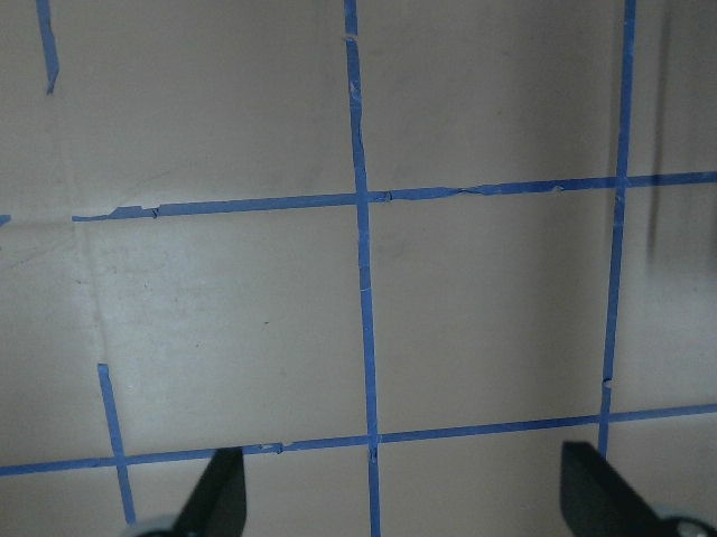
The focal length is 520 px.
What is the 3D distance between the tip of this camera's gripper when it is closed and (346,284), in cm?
32.5

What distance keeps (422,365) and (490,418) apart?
0.092m

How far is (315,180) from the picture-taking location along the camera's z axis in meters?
0.457

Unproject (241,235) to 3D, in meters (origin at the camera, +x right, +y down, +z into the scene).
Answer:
(-0.106, -0.030, 0.463)

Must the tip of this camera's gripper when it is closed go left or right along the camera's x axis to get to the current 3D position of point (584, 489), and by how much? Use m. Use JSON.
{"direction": "right", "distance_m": 0.044}

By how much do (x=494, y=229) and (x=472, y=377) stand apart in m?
0.147

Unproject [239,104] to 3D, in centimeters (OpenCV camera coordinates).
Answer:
(-10.2, -13.8, 43.7)

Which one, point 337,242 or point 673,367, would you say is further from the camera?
point 673,367

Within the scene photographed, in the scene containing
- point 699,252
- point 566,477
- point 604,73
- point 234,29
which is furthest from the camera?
point 699,252

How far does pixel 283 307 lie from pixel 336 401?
0.355 ft

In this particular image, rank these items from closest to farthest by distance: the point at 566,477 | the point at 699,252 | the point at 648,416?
the point at 566,477, the point at 699,252, the point at 648,416

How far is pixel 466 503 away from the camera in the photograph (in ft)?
1.789

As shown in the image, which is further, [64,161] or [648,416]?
[648,416]

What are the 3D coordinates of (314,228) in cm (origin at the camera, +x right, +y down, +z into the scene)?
(-4.2, -3.6, 46.7)

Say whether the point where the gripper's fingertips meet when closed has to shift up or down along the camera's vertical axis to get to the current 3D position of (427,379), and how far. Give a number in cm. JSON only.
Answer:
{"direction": "down", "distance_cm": 5.1}

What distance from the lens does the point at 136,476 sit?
0.511 meters

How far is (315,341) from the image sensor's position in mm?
492

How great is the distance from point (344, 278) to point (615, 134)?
275mm

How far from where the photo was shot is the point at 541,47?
17.47 inches

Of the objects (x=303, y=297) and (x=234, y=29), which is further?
(x=303, y=297)

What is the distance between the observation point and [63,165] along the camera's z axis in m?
0.439

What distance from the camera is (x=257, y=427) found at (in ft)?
1.668

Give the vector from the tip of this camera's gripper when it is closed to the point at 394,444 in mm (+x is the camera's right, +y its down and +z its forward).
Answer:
(22, 119, 363)

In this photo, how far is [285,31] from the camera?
42.7 centimetres

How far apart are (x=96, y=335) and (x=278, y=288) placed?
0.561ft

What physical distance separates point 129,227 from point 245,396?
0.189 meters

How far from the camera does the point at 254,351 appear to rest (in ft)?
1.608
